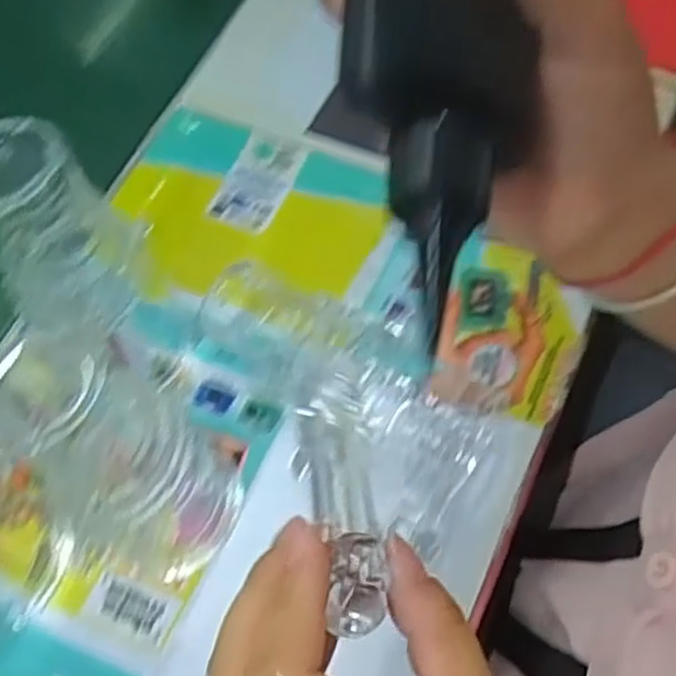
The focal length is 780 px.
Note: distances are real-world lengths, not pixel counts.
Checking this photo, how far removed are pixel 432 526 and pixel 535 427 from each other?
0.090 m

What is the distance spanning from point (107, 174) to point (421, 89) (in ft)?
3.916

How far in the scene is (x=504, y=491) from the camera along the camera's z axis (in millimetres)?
436

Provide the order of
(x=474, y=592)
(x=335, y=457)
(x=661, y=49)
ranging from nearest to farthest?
(x=335, y=457) → (x=474, y=592) → (x=661, y=49)

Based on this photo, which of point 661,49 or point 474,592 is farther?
point 661,49

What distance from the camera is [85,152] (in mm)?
1290

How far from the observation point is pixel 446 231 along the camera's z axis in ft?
0.603

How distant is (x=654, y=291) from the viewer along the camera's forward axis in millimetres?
293

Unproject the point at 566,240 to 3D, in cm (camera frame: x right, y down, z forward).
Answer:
(7.7, -3.2, 26.0)

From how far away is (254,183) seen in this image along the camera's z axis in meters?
0.550

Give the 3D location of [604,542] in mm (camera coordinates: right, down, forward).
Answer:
(152, 116, 426)

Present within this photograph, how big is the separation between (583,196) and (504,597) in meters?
0.315

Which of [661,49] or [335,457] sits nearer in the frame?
[335,457]

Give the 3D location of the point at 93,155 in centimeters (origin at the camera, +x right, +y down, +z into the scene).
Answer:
(-38.2, -28.4, 129.3)

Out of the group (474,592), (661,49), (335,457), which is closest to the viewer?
(335,457)

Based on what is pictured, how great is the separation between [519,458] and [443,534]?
0.216 feet

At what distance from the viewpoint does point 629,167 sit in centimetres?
23.8

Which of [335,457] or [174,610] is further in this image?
[174,610]

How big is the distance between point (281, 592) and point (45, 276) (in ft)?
0.807

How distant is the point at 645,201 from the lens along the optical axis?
250mm

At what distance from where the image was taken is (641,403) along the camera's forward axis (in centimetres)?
56.2

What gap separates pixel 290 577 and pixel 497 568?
0.824 ft

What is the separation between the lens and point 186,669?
40.1 centimetres
